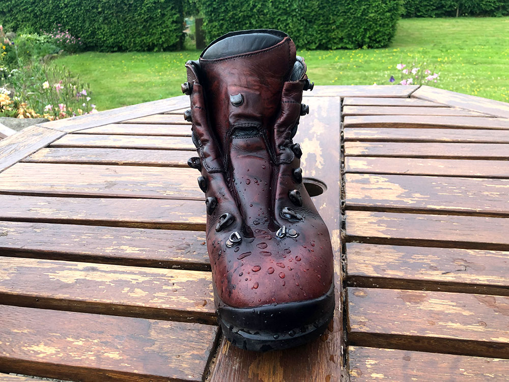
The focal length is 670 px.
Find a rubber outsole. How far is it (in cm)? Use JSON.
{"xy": [276, 323], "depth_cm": 55.6}
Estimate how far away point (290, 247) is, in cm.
59.6
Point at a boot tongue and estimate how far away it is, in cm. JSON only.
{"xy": [245, 80], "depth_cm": 69.1}
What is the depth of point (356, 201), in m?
0.81
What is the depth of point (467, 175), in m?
0.88
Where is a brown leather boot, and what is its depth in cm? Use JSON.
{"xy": [258, 192], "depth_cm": 64.8}
